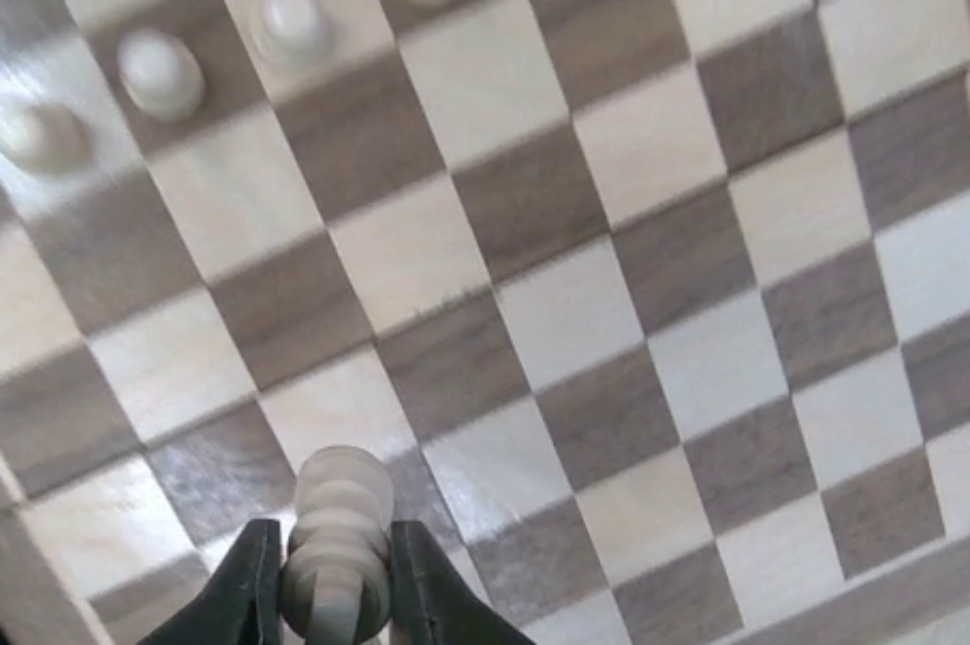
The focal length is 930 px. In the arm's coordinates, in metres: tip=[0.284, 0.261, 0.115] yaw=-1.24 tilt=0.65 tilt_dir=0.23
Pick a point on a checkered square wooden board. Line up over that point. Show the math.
Checkered square wooden board: at (616, 253)
Where the gripper would land: (338, 538)
Gap right in the image ~ 0.072 m
Gap up in the image ~ 0.042 m
Image right, in the arm's axes = (cos(yaw), sin(yaw)) = (cos(-1.24), sin(-1.24)) = (0.325, -0.946)
Image up, in the arm's axes = (-sin(yaw), cos(yaw)) = (0.946, 0.325)
Move = gap right * image right + gap up * image up = 0.072 * (0.325, -0.946) + 0.042 * (0.946, 0.325) = (0.063, -0.054) m
Goal = tip + move = (0.284, 0.261) + (0.063, -0.054) = (0.347, 0.207) m
Length of the move = sqrt(0.063**2 + (-0.054)**2) = 0.083 m
Lined up before moving (within 0.02 m)? 0.083 >= 0.02, so no
